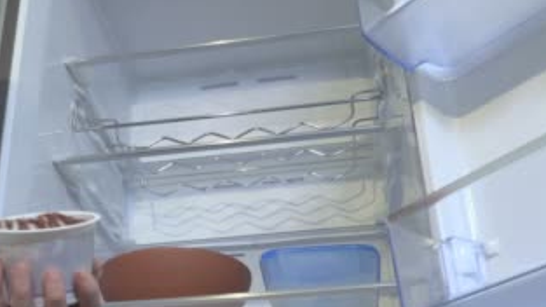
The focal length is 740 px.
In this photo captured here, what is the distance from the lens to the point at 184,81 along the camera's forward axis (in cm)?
148

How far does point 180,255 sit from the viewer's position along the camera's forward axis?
3.03 ft

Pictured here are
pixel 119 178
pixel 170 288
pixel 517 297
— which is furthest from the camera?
pixel 119 178

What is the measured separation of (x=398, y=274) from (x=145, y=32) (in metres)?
0.84

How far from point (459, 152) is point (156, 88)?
822 millimetres

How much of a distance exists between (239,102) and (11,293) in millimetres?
882

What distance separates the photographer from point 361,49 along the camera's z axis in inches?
56.8

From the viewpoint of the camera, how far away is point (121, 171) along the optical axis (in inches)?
52.0

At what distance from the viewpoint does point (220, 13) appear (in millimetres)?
1381

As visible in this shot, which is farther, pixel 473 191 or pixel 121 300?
pixel 121 300

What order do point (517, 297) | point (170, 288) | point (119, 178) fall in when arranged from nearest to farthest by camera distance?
point (517, 297) < point (170, 288) < point (119, 178)

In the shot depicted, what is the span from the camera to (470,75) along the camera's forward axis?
82cm

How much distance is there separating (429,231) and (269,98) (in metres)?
0.76

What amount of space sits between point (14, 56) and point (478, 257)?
2.19 feet

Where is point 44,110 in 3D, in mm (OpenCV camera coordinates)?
(-337, -63, 1061)

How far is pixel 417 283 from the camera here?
28.0 inches

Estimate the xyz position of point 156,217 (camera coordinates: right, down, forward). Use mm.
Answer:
(-215, 117, 1335)

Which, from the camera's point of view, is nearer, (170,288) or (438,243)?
(438,243)

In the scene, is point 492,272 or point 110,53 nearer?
point 492,272

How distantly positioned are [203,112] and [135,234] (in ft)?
0.93

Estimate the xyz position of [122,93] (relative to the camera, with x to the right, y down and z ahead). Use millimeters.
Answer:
(-292, -117, 1417)

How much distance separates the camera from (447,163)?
78 cm

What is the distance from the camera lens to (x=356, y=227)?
1.14 meters
